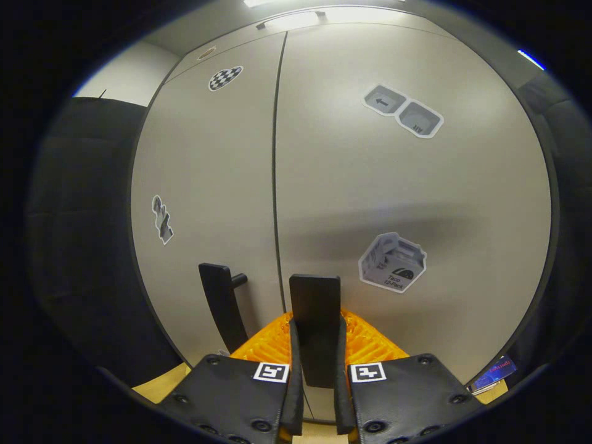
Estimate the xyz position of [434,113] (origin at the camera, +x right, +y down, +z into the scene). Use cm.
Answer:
(9.8, -9.4, 9.8)

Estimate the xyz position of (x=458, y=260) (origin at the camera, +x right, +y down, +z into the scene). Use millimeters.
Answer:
(110, 30, 100)

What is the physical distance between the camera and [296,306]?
0.106 meters

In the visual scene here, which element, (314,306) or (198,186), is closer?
(314,306)

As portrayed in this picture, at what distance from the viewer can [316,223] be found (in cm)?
13.1

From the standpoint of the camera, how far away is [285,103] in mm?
133

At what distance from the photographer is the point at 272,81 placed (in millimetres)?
136

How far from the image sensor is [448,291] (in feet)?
0.336

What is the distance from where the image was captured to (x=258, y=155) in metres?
0.142

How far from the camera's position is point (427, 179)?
10.6cm

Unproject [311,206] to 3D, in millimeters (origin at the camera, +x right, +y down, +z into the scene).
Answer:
(10, -11, 131)

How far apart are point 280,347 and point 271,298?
0.066m

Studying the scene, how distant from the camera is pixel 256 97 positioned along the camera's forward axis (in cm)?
14.1

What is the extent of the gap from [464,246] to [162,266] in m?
0.298

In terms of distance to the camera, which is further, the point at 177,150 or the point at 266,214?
the point at 177,150

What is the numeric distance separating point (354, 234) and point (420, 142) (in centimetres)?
8.7

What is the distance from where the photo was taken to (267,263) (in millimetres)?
145

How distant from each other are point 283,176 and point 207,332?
0.212m

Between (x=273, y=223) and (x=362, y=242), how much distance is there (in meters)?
0.063

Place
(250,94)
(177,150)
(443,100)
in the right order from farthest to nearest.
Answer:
(177,150) → (250,94) → (443,100)

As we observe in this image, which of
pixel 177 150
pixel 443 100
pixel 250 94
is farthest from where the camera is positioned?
pixel 177 150

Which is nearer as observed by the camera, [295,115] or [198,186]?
[295,115]

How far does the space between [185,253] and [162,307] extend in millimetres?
143
